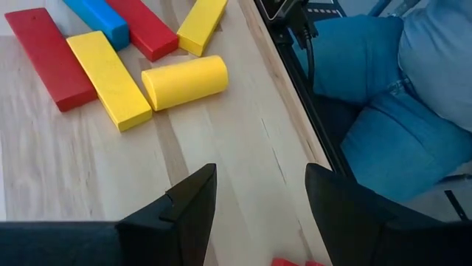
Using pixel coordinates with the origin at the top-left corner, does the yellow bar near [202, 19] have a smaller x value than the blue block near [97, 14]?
no
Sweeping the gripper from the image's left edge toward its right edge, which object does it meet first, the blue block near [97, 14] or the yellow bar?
the blue block
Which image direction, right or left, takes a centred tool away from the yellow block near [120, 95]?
right
